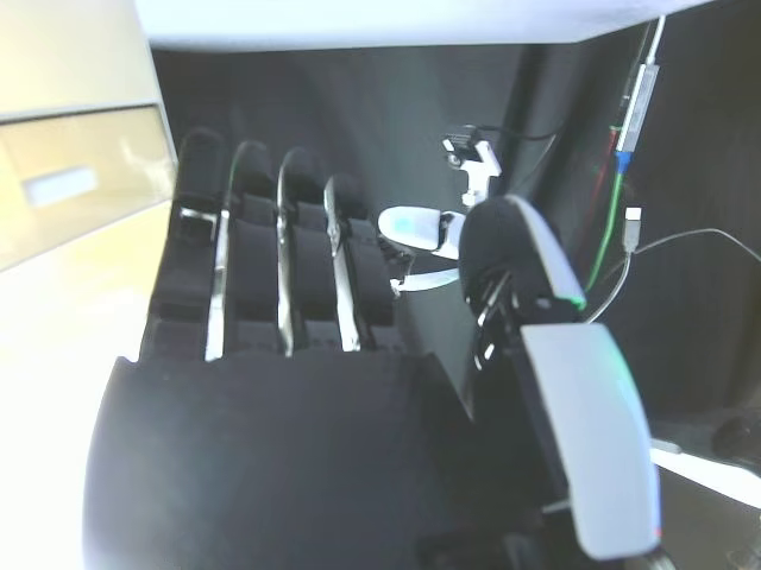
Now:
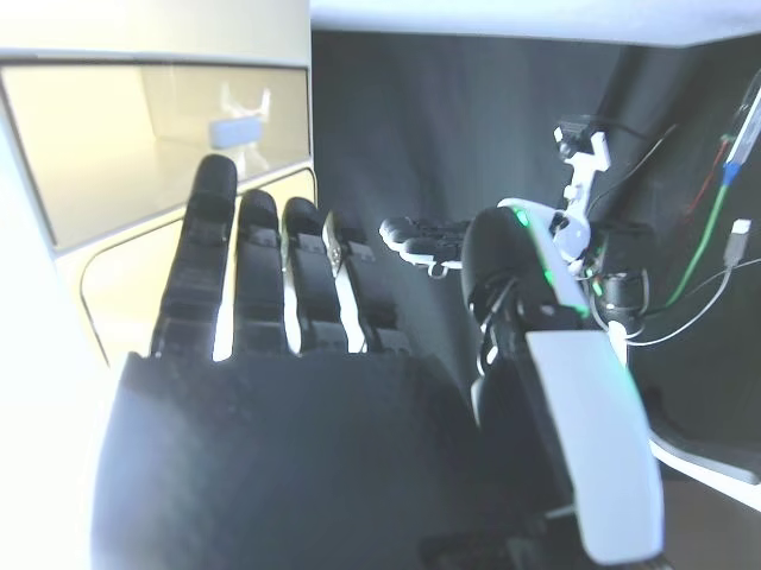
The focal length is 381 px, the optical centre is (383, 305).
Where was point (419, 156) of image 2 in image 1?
[342, 168]
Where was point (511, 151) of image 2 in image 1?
[431, 156]
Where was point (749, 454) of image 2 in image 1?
[675, 426]
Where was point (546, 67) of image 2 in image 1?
[453, 71]
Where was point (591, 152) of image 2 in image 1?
[480, 160]
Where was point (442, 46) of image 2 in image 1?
[350, 59]
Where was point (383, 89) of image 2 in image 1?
[298, 106]
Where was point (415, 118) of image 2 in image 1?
[333, 131]
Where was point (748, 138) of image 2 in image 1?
[634, 127]
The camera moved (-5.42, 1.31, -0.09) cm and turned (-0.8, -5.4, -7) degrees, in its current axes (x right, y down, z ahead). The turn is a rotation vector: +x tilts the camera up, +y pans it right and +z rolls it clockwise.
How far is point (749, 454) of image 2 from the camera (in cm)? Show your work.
Match in image 1: (675, 426)
Lens distortion: too large to triangulate
Estimated depth ≈ 43.1 cm
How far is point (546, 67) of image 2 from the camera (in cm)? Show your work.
Match in image 1: (453, 71)
Lens distortion: too large to triangulate
Estimated depth ≈ 72.0 cm
